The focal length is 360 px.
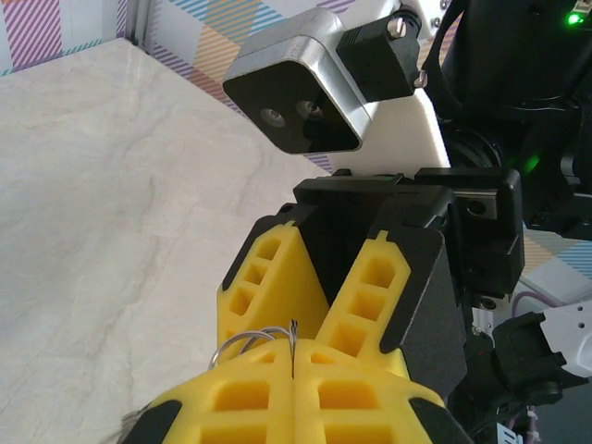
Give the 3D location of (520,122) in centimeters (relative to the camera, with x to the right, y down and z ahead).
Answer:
(10.3, -4.5, 16.2)

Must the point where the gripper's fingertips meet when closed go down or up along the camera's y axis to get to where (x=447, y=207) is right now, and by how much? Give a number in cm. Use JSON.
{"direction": "up", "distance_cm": 4.0}

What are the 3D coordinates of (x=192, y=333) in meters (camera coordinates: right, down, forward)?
(-0.104, 0.118, 0.387)

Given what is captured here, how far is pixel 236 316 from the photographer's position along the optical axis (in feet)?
0.432

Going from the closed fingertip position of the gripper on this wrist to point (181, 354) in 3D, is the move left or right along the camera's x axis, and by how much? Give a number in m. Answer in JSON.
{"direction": "left", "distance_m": 0.112}

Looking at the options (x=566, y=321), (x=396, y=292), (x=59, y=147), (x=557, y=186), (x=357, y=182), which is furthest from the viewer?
(x=59, y=147)

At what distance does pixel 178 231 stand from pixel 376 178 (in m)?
0.356

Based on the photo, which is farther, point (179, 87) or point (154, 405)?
point (179, 87)

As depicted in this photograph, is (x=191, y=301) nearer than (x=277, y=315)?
No

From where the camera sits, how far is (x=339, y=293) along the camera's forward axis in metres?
0.113

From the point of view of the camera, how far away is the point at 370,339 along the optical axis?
98mm

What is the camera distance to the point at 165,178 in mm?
499

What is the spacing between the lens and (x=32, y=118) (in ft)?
1.533

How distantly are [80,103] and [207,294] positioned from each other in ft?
1.123

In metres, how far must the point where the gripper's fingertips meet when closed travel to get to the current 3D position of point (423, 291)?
0.039

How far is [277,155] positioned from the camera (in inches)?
25.04

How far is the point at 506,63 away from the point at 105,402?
14.84 inches

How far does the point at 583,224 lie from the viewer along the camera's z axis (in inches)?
7.22

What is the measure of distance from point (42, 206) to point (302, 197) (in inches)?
14.56

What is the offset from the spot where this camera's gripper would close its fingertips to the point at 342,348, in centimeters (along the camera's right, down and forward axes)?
(1.4, 0.2, 1.4)

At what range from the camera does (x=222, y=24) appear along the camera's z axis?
65.0 centimetres

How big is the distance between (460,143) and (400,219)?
0.076m

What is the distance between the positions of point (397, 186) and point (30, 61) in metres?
0.628

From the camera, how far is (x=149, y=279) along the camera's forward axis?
1.320ft

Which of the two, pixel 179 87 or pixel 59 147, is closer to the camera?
pixel 59 147

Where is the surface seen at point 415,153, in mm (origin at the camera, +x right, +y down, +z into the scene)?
(49, -27, 141)

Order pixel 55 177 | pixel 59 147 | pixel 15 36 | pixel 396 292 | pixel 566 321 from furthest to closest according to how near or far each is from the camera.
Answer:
pixel 15 36 → pixel 59 147 → pixel 55 177 → pixel 566 321 → pixel 396 292
